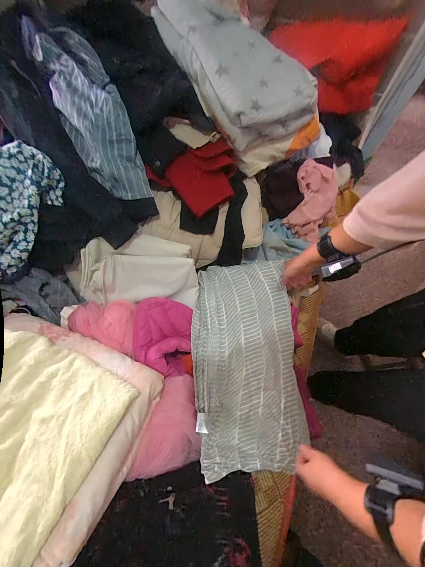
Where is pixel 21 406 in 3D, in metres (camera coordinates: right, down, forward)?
(-0.361, 0.231, 0.431)

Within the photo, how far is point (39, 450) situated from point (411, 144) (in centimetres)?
225.7

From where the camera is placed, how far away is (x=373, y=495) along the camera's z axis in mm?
300

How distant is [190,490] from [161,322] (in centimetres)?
35.6

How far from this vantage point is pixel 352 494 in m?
0.322

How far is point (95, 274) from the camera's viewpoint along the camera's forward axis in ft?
1.888

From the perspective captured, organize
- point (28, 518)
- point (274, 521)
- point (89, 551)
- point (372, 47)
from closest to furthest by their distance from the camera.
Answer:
1. point (28, 518)
2. point (89, 551)
3. point (274, 521)
4. point (372, 47)

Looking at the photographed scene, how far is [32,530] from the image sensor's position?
13.17 inches

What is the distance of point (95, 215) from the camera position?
0.605 m

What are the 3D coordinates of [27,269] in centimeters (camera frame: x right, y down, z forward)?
(-49.1, -3.9, 59.5)

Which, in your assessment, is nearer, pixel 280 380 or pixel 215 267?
pixel 280 380

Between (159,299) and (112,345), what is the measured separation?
163mm

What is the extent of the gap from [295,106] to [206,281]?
22.52 inches

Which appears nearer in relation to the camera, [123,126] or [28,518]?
[28,518]

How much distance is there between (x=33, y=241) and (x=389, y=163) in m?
2.019

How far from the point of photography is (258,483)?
57.5 cm

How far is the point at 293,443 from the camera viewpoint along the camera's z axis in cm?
50.9

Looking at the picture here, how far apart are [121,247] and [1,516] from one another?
519mm

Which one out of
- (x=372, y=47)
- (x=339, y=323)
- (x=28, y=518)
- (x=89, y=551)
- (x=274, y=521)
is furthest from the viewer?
(x=339, y=323)

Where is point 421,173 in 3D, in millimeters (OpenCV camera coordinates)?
(279, -147, 282)

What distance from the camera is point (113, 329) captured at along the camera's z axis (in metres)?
0.568

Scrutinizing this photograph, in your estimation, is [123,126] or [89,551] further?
[123,126]

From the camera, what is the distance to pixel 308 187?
68.7 centimetres
